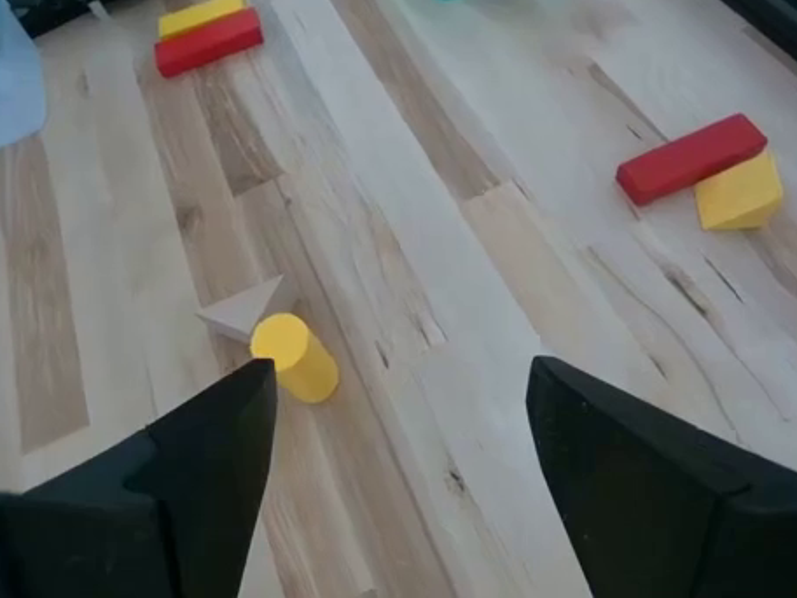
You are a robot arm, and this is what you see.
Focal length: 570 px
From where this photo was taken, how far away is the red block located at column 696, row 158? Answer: around 32.1cm
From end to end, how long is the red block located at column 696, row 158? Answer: around 8.0cm
